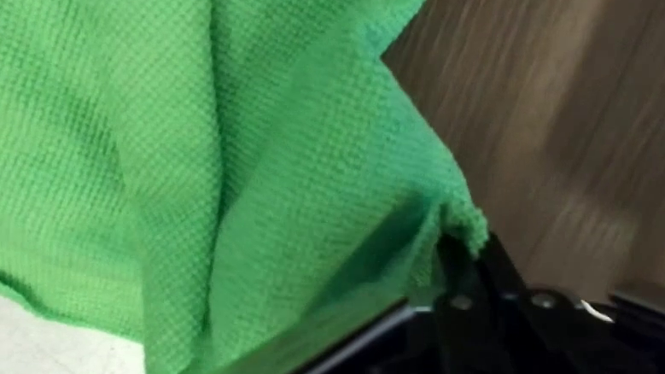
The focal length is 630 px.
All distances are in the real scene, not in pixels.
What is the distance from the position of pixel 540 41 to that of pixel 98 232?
0.141m

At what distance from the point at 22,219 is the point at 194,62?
0.225 feet

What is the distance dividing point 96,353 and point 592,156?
41.06 inches

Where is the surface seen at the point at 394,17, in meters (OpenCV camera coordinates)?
(0.016, -0.043, 0.158)

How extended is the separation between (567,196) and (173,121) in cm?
12.9

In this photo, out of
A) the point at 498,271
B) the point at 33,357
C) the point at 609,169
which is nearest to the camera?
the point at 498,271

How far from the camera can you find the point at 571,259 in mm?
220

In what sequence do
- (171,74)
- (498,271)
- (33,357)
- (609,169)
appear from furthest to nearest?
(33,357) > (609,169) > (171,74) > (498,271)

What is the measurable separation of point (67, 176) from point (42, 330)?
0.978m

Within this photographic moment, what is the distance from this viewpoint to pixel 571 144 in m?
0.199

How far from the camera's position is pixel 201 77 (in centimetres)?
16.4

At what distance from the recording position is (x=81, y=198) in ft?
0.595

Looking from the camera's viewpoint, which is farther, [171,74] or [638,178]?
[638,178]

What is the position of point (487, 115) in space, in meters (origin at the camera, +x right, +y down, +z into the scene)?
(0.048, -0.022, 0.192)

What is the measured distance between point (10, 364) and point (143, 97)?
41.82 inches

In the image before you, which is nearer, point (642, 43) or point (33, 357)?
point (642, 43)

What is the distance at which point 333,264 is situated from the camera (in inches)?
6.16

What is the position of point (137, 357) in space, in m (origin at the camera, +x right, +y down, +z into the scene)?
(-0.336, 0.295, 1.095)

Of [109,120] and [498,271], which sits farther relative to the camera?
[109,120]

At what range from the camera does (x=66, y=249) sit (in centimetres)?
18.7

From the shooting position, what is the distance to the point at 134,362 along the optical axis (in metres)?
1.099

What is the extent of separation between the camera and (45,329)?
104.1 centimetres

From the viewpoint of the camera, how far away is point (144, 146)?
0.171 m
